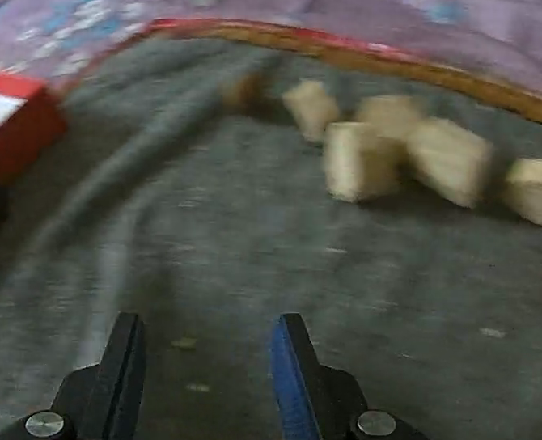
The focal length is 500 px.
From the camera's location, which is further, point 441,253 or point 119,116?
point 119,116

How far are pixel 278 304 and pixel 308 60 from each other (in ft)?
0.459

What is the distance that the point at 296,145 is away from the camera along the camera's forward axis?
0.749 feet

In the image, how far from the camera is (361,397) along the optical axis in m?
0.091

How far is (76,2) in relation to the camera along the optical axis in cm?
39.2

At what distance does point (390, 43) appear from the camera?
0.257 m

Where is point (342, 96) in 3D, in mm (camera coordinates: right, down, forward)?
(36, -60, 239)

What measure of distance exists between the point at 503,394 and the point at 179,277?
0.426 feet

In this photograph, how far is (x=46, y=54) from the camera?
343 mm

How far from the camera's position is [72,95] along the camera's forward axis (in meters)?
0.285

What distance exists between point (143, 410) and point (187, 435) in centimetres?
1.9

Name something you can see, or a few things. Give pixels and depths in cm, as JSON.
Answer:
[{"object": "chunks", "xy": [366, 159], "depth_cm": 18.6}]

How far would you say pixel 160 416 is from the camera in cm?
16.0

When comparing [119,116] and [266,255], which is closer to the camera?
[266,255]

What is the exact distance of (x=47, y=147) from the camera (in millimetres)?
259

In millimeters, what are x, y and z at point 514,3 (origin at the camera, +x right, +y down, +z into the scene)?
(151, -127, 255)

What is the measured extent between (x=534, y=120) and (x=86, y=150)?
227 millimetres

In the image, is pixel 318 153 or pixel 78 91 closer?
pixel 318 153
